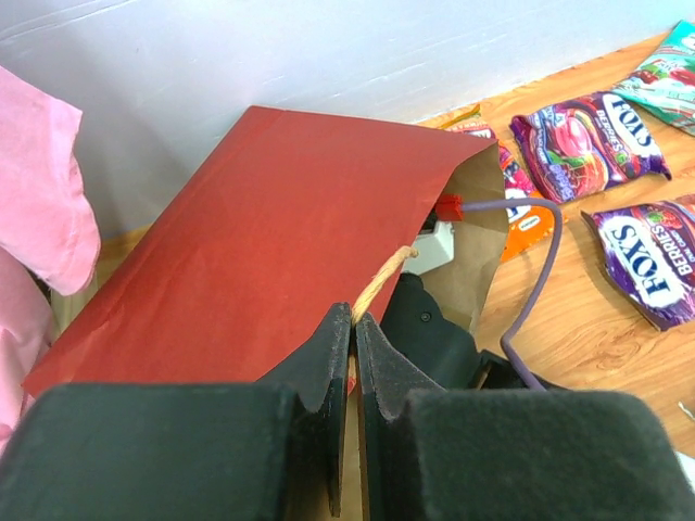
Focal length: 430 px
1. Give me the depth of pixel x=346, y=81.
It's 44.8 centimetres away.
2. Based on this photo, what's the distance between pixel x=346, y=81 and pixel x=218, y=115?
I'd say 13.8 centimetres.
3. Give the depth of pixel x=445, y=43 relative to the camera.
Roughly 45.3 centimetres.
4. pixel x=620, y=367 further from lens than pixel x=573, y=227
no
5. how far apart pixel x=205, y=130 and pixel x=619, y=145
That's roughly 44.4 centimetres.
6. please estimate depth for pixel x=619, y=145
It's 45.9 centimetres away.
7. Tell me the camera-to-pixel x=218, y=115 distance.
Close to 42.7 centimetres.
